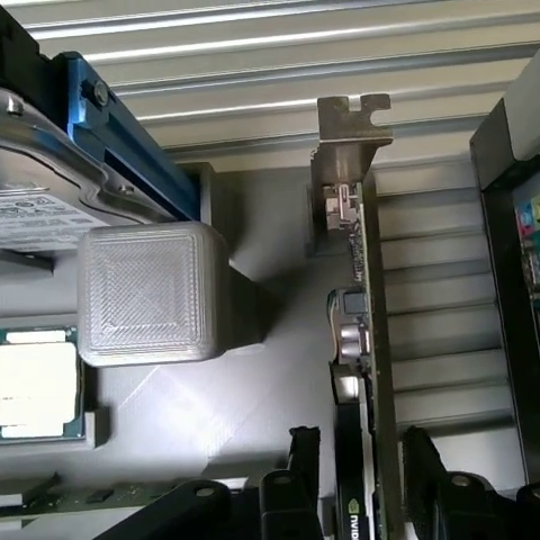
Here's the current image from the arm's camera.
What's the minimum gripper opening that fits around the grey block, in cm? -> about 3.0 cm
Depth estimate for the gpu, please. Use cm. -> about 15.3 cm
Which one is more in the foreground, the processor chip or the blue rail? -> the blue rail
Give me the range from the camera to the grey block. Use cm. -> about 8.7 cm
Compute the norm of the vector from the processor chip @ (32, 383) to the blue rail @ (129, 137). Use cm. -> about 14.2 cm
